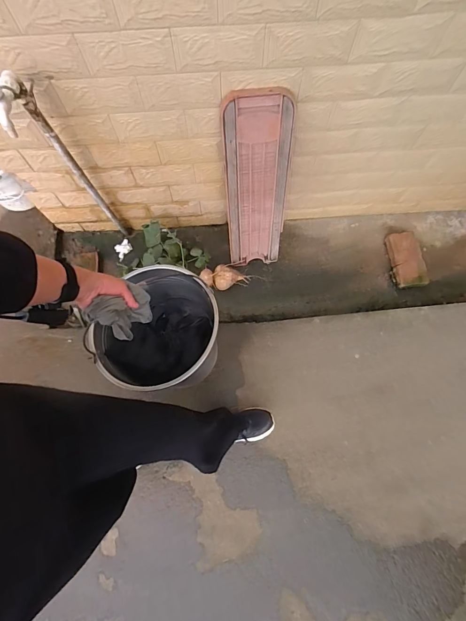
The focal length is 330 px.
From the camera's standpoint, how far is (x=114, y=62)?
734 millimetres

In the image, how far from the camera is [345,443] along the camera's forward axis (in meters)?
1.14

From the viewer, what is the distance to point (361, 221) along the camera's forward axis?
1.42 meters

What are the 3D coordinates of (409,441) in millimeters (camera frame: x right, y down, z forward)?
(614, 455, 1150)

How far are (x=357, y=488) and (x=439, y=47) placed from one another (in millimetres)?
1245

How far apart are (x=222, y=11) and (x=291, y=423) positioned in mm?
1123

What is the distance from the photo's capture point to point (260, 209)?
3.740 ft

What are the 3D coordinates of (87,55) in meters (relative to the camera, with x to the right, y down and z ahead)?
(-0.315, -0.551, 0.715)

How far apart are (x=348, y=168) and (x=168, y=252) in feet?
2.33

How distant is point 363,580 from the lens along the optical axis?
101.4cm

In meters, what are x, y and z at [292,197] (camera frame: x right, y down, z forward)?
(0.228, -0.431, 1.261)

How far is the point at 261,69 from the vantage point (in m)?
0.78

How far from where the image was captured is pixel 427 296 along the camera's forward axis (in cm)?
134.0

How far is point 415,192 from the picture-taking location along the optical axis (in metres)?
1.28

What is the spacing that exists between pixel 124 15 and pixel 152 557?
1.40 m

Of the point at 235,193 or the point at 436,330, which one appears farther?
the point at 436,330

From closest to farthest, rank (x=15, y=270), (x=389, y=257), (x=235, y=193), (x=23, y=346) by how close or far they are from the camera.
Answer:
(x=15, y=270), (x=235, y=193), (x=23, y=346), (x=389, y=257)

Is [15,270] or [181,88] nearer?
[15,270]

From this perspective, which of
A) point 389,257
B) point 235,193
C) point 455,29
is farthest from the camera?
point 389,257

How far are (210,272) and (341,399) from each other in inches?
26.33

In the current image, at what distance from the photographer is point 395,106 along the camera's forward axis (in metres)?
0.91

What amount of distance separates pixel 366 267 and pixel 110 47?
3.686 feet

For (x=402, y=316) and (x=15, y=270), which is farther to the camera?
(x=402, y=316)
